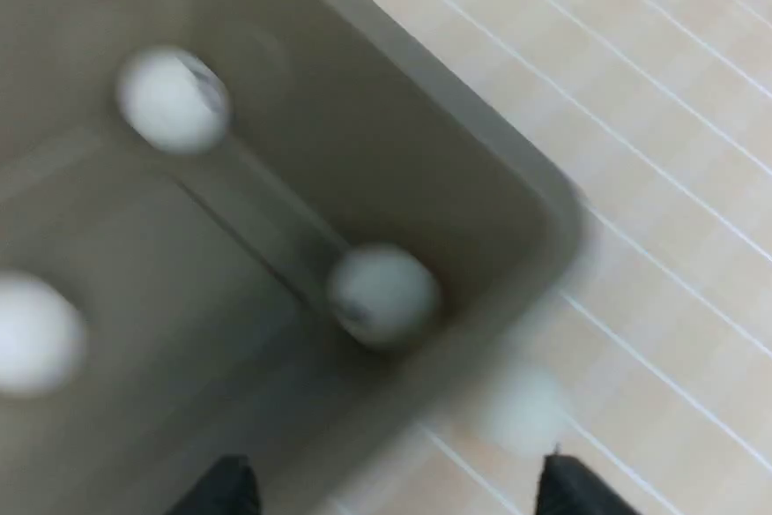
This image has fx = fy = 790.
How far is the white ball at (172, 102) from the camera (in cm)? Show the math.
True size ≈ 4.1 cm
Endpoints: (140, 135), (207, 67)
Apparent size = √((207 - 140)² + (135 - 67)²) = 95 px
Distance from the camera = focal length × true size / apparent size = 790 × 4.1 / 95 = 34.1 cm
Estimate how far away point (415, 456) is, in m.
0.32
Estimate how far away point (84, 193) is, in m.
0.33
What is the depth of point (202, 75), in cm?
33.9
